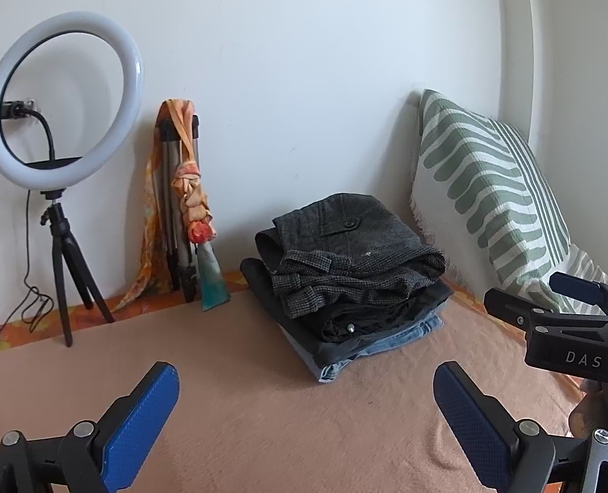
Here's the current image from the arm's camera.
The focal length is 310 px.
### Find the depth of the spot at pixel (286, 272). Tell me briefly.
The spot at pixel (286, 272) has a depth from the camera of 35.1 centimetres.

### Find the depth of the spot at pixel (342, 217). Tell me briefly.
The spot at pixel (342, 217) has a depth from the camera of 50.1 centimetres.

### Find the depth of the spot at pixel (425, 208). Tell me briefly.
The spot at pixel (425, 208) has a depth from the camera of 68.0 centimetres.

